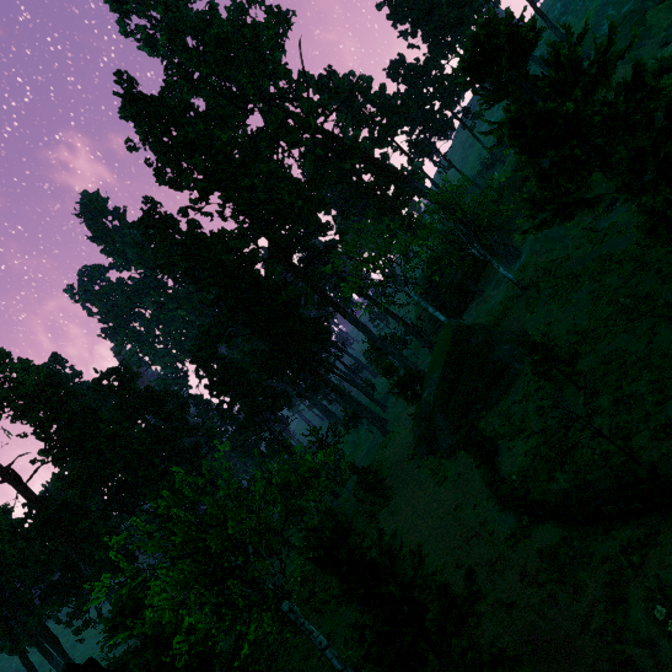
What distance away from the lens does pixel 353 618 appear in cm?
1831

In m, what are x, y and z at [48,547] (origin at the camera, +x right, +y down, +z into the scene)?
(-32.19, 23.91, 45.17)

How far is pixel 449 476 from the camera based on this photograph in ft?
71.3

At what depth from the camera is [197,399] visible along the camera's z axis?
70.6 meters

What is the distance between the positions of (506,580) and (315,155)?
36.7 meters

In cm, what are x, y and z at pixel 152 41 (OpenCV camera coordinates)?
(-2231, -3614, 5148)

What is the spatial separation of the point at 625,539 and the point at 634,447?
331cm

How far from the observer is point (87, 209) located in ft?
263

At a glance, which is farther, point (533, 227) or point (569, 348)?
point (569, 348)

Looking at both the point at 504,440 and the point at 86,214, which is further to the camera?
the point at 86,214

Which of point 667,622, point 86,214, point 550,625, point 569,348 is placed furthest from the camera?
point 86,214

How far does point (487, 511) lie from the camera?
1596 cm

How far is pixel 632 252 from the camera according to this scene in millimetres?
21393

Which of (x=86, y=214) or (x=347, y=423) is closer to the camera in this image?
(x=347, y=423)

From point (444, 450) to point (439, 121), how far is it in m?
60.2

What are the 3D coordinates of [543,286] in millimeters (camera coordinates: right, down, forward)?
(14420, -3344, 26558)

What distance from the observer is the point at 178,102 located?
134 ft

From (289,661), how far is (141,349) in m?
71.8

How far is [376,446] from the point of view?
40831 mm

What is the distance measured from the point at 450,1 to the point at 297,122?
3418 cm

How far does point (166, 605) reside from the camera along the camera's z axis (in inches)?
387

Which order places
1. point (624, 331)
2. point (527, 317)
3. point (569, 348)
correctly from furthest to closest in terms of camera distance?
point (527, 317) → point (569, 348) → point (624, 331)

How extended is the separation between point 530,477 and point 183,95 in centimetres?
4687
